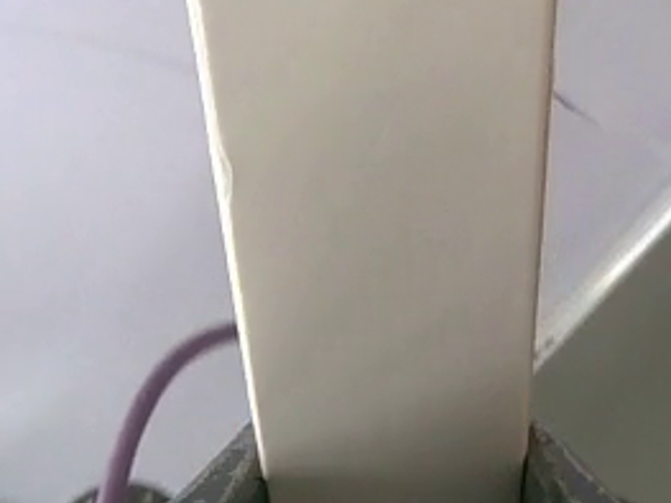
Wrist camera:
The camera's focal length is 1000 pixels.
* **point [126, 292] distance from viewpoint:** 75 centimeters
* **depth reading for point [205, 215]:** 72 centimeters
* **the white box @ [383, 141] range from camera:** 10 centimeters
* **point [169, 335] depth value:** 78 centimeters
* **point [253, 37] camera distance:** 9 centimeters
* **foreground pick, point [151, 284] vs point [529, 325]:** Point [529, 325]
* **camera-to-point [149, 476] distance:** 86 centimeters
